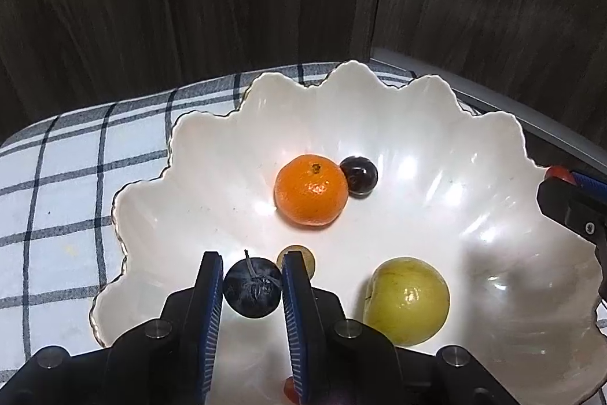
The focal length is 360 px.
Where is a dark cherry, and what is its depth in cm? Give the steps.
Pixel: (358, 175)
Opposite edges: (354, 156), (368, 196)
Size in the image = √((368 − 354)² + (196 − 156)²) = 42 px
Actual size ≈ 2.9 cm
Depth = focal length × actual size ÷ size in the image = 360 × 2.9 ÷ 42 = 24.9 cm
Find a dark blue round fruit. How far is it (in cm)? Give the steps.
Pixel: (253, 289)
Opposite edges: (242, 315), (264, 258)
Size in the image = √((264 − 242)² + (315 − 258)²) = 61 px
Actual size ≈ 2.1 cm
Depth = focal length × actual size ÷ size in the image = 360 × 2.1 ÷ 61 = 12.4 cm
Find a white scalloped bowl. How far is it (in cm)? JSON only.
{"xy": [475, 148], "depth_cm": 21.7}
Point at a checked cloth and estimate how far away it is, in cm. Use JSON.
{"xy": [25, 218], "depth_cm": 24.1}
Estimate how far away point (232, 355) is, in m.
0.173
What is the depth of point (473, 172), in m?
0.219
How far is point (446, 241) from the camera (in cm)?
21.4
